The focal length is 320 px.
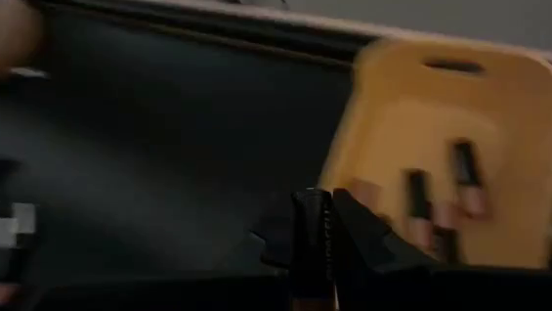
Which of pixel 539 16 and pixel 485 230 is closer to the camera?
pixel 485 230

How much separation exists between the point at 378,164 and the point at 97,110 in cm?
29.9

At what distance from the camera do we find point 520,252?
14.6 centimetres

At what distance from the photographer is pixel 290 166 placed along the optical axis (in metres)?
0.25

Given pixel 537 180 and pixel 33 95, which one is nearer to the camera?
pixel 537 180

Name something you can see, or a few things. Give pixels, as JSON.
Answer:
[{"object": "dark battery", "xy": [313, 243]}]

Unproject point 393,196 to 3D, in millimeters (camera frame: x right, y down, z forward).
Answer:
(77, 27, 207)

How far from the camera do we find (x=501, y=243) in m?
0.16

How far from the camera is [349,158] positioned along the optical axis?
0.21 m

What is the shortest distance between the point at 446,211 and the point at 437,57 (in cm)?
9.3

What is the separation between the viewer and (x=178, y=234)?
0.850 feet

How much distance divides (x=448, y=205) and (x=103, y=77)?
367 millimetres

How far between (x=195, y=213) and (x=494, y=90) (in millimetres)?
227

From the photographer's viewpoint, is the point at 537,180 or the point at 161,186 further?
the point at 161,186

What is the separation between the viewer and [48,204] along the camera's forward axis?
12.45 inches

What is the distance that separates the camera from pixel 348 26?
26.4 cm

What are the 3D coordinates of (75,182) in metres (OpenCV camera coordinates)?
(-0.200, 0.027, 0.315)

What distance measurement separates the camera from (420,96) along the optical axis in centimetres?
21.3
